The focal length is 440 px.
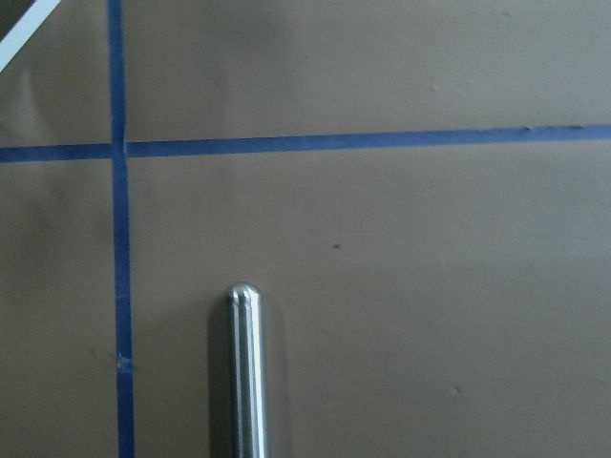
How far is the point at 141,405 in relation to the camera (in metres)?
0.28

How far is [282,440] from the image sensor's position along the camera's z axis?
0.900 ft

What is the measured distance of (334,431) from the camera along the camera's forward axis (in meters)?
0.28

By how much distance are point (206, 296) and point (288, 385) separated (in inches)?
2.98

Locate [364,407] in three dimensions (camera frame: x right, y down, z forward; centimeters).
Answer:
(3.6, 11.0, 27.7)

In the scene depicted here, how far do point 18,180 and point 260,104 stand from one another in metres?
0.16

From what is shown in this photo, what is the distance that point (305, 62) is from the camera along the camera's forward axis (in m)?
0.29

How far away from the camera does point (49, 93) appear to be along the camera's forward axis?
11.28 inches

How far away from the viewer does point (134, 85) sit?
287 millimetres

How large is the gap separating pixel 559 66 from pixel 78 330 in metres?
0.35

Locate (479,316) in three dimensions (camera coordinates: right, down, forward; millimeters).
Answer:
(110, 54, 281)

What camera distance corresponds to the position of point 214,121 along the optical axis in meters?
0.29

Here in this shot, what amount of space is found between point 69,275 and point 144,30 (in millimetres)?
166

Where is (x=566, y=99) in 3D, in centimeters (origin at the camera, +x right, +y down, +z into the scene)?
(17.1, -8.7, 29.0)

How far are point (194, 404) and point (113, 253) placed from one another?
0.352 feet

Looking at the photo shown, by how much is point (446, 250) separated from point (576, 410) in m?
0.13

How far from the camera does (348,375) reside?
27.8 cm

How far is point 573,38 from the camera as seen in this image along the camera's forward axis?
29.2cm
